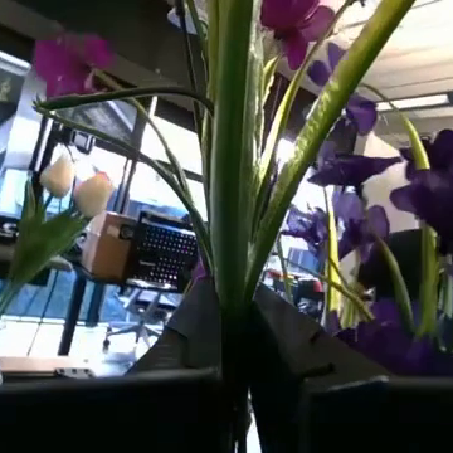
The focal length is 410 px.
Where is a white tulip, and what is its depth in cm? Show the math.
Location: (92, 193)
Edges: (85, 181), (103, 209)
Span in the image = sqrt((103 - 85)**2 + (209 - 181)**2) = 33 px
Real span ~ 3.6 cm
Depth = focal length * real span / span in the image = 410 * 3.6 / 33 = 44.7 cm
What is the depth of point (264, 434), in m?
0.079
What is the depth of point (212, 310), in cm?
8.3
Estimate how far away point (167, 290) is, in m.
2.483
